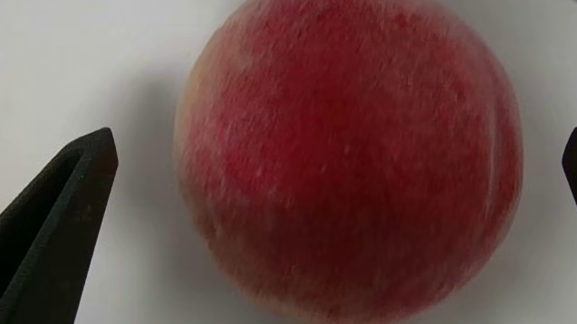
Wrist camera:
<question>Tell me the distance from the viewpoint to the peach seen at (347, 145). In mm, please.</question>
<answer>around 94 mm</answer>
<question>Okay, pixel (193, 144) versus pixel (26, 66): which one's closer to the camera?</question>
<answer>pixel (193, 144)</answer>
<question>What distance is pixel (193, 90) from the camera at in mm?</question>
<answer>around 114 mm</answer>
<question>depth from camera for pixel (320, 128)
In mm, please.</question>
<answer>around 95 mm</answer>
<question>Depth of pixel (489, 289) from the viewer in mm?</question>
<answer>around 174 mm</answer>
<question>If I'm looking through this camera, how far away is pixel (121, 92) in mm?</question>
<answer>around 185 mm</answer>
